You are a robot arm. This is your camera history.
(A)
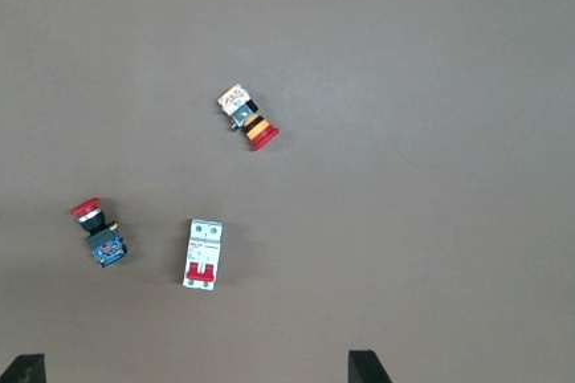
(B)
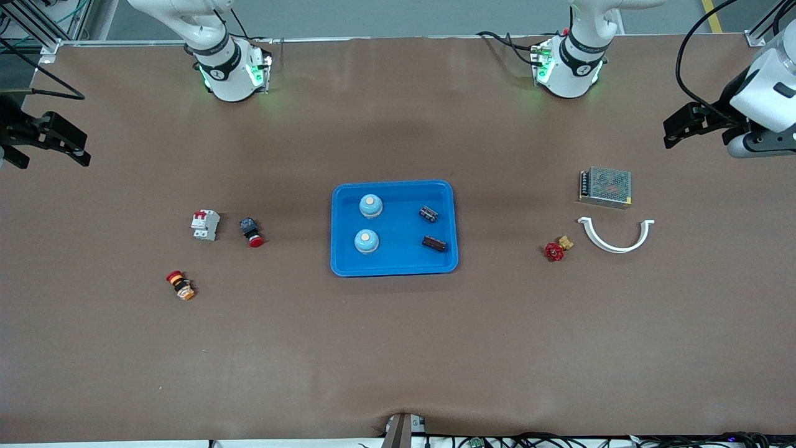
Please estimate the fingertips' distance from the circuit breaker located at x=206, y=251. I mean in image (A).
16.1 in.
